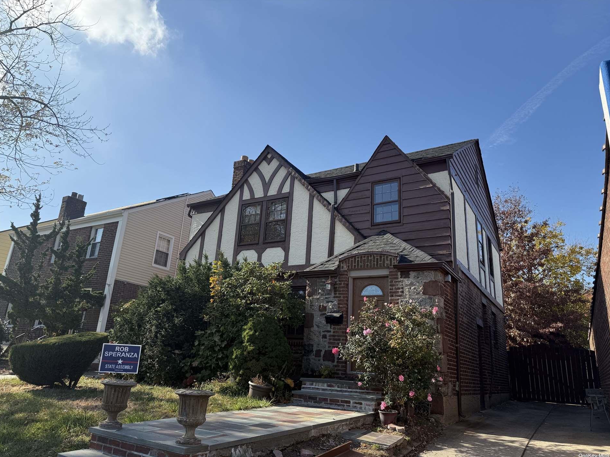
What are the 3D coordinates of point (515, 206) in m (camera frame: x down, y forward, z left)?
(-1.42, 25.58, -13.56)

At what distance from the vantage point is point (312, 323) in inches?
414

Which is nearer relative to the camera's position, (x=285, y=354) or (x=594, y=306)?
(x=285, y=354)

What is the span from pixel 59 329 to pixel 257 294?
7832mm

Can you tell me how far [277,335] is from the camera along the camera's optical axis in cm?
969

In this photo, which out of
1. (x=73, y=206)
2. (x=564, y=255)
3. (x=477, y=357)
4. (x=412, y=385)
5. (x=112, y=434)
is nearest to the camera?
(x=112, y=434)

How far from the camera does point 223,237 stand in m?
14.6

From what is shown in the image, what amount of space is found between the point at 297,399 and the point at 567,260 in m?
23.7

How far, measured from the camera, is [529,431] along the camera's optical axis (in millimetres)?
9145

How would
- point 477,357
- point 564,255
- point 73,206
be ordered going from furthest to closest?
point 564,255 > point 73,206 > point 477,357

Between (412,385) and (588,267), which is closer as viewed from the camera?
(412,385)

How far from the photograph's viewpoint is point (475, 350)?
12505 mm

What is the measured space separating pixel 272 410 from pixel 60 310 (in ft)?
32.0

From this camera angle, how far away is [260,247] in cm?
1362

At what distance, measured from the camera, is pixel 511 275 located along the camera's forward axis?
23372mm

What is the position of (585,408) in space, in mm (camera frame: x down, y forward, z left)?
(7003, 15402, -10900)

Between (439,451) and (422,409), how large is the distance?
1.71 meters

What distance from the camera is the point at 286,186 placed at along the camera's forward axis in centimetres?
1380

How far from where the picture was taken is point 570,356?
1706 cm

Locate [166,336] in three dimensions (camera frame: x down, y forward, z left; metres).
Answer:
(2.86, 10.49, 3.67)

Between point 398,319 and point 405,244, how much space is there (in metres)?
2.70

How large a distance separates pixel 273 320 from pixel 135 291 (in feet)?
33.5

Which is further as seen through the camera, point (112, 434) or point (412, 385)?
point (412, 385)
